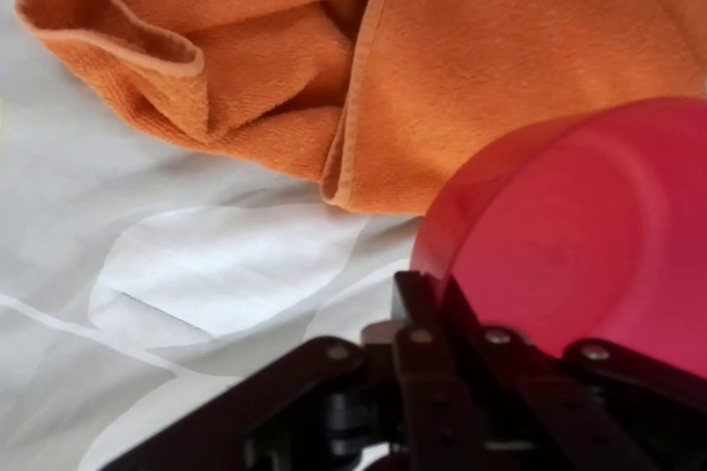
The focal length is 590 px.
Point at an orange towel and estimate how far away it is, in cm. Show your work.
Pixel: (339, 69)
Edge pixels: (89, 86), (704, 86)
Apparent size = 704 - 89 = 615 px
Actual size ≈ 28.7 cm
Depth = focal length · actual size / apparent size = 590 · 28.7 / 615 = 27.5 cm
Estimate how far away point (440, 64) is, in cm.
28.8
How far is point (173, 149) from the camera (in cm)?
30.4
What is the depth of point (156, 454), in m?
0.091
